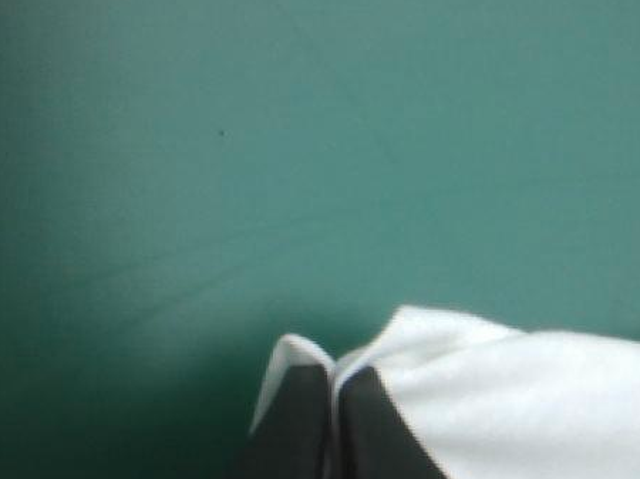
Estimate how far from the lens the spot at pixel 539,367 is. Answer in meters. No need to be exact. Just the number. 0.18
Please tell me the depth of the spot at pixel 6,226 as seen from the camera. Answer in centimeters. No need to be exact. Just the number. 16
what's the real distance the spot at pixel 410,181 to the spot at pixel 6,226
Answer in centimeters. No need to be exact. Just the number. 10
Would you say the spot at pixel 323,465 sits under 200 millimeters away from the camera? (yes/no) Yes
